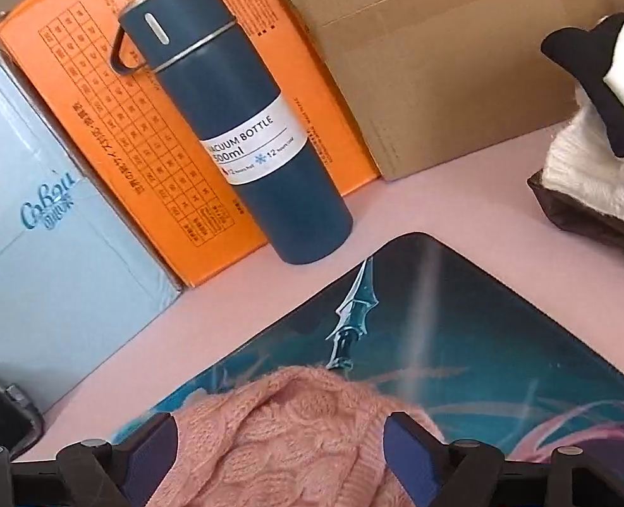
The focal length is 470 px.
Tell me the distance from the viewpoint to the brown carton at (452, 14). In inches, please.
11.7 inches
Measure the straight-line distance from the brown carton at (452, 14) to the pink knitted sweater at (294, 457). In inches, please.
11.9 inches
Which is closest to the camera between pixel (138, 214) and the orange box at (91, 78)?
The orange box at (91, 78)
